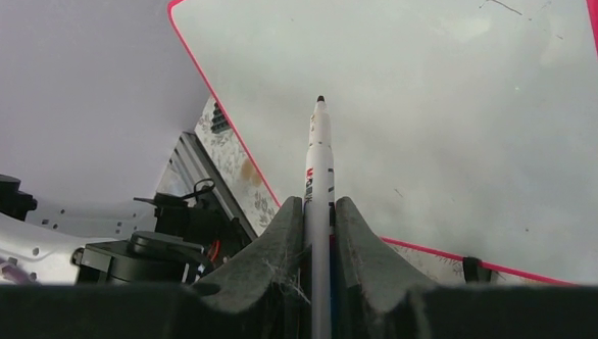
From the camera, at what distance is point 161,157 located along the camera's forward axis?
102.1 centimetres

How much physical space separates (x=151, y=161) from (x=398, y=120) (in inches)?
31.31

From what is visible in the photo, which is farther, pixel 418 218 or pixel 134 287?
pixel 418 218

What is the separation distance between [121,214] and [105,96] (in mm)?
383

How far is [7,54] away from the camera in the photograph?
781 mm

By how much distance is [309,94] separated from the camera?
1.303 ft

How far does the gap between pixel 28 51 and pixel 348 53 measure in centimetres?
70.6

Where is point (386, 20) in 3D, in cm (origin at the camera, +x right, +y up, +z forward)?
(5.7, 9.7, 28.2)

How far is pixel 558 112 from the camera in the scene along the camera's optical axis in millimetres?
236

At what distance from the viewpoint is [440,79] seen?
281 millimetres

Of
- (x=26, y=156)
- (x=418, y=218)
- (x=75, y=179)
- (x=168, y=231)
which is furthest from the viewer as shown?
(x=75, y=179)

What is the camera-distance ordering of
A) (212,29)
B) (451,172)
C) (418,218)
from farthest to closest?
(212,29), (418,218), (451,172)

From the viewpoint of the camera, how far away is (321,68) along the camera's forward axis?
362 mm

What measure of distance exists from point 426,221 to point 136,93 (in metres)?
0.721

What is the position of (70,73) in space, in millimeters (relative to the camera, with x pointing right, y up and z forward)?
(-428, 182, 841)

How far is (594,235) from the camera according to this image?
270 mm

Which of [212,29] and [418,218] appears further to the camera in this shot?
[212,29]

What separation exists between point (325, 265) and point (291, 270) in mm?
20

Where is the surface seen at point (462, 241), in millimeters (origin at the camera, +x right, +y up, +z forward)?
(139, -61, 368)

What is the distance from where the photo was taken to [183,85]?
95.2 centimetres

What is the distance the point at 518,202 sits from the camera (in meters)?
0.299

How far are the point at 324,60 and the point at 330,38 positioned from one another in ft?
0.083
